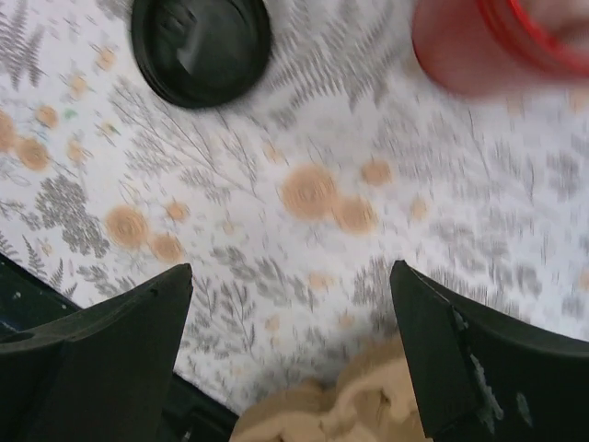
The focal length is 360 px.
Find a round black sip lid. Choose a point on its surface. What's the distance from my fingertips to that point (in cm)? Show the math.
Where the fingertips would meet: at (291, 271), depth: about 14.9 cm
Round black sip lid: at (201, 51), depth: about 24.4 cm
Forward = object depth - fingertip depth = 24.4 - 14.9 = 9.5 cm
Right of the fingertips: about -6.2 cm
Down from the fingertips: about -13.7 cm
Total distance = sqrt(forward^2 + right^2 + down^2) = sqrt(9.5^2 + (-6.2)^2 + (-13.7)^2) = 17.8 cm
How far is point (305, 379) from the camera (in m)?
0.352
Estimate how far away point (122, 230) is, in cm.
33.3
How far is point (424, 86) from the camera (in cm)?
26.2
